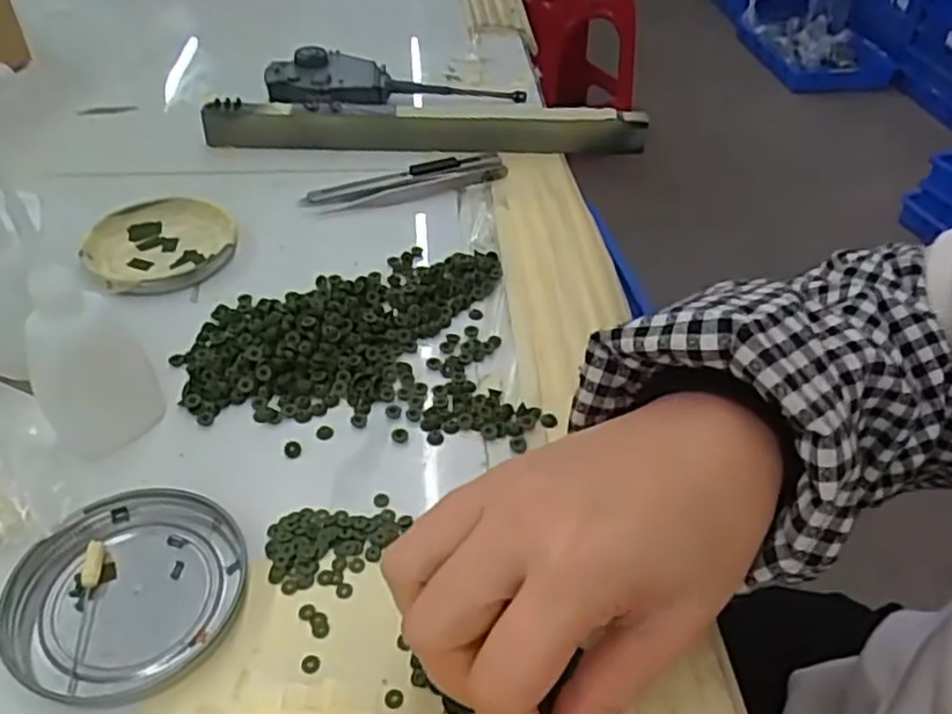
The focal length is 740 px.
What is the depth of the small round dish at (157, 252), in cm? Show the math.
Endpoints: (79, 259), (236, 230)
Physical size: about 8.9 cm
Apparent size = sqrt((236 - 79)^2 + (259 - 230)^2) = 160 px
Distance = focal length * physical size / apparent size = 740 * 8.9 / 160 = 41.2 cm
